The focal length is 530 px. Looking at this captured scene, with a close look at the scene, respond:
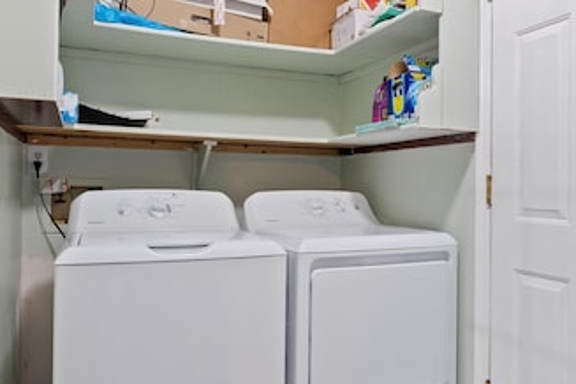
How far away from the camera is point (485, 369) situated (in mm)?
1939

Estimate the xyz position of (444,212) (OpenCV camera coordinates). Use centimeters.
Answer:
(64, 8, 213)

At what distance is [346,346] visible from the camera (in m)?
1.82

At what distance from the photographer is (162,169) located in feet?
8.45

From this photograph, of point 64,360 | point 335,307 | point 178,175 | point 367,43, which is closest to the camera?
point 64,360

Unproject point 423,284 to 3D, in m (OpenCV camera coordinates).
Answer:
(0.50, 0.34, 1.95)

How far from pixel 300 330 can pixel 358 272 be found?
281 mm

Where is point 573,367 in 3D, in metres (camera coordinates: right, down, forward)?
(0.88, 0.54, 1.60)

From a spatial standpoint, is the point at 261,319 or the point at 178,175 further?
the point at 178,175

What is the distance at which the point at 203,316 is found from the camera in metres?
1.66

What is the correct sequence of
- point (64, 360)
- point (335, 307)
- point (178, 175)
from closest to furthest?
point (64, 360)
point (335, 307)
point (178, 175)

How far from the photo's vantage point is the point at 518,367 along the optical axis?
1.80 m

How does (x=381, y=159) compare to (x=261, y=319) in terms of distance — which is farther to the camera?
(x=381, y=159)

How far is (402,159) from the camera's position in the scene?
7.92 ft

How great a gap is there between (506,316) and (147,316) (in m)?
1.22

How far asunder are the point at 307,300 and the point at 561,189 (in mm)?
887

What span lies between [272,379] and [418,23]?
1381mm

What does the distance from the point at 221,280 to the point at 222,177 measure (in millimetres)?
1051

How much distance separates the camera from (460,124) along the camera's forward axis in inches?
74.8

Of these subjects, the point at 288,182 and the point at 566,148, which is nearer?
the point at 566,148

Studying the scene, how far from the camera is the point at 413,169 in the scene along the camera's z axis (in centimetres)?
234

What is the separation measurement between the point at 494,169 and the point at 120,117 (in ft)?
4.82

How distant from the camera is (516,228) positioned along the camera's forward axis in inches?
71.0
